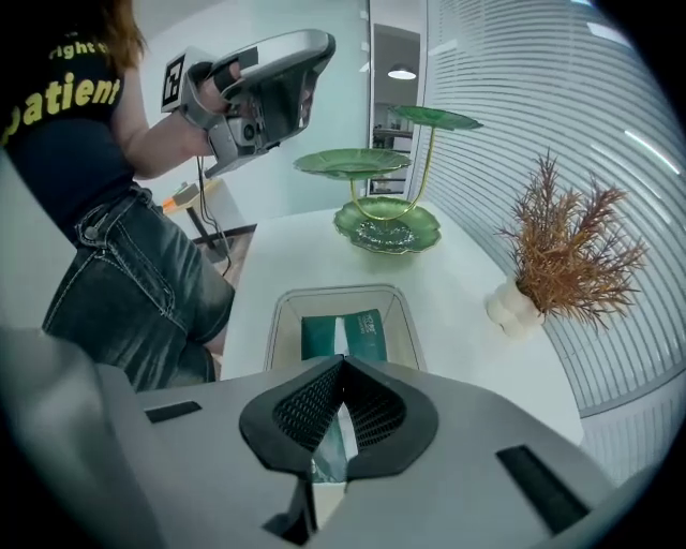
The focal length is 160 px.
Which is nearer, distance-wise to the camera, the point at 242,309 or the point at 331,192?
the point at 242,309

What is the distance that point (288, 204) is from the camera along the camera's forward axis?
1531 millimetres

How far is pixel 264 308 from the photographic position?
0.27 m

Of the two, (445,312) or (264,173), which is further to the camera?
(264,173)

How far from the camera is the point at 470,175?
40.6 cm

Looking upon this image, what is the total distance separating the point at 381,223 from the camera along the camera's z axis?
1.342 ft

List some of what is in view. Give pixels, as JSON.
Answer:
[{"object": "container", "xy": [277, 328]}]

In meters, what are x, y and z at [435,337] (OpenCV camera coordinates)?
(0.142, 0.097, 0.224)

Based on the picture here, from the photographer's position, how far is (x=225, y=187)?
4.287ft

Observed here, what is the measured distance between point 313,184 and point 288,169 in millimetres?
271

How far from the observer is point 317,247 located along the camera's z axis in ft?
1.22

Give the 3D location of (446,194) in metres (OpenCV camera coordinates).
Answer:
(0.396, -0.311, 0.530)

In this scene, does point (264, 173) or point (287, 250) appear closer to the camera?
point (287, 250)

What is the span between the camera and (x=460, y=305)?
0.848 ft

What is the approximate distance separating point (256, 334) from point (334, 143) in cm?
158.9

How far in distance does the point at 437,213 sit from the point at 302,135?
135.7 centimetres

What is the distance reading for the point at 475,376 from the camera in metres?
0.18

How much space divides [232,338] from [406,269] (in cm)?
34.5
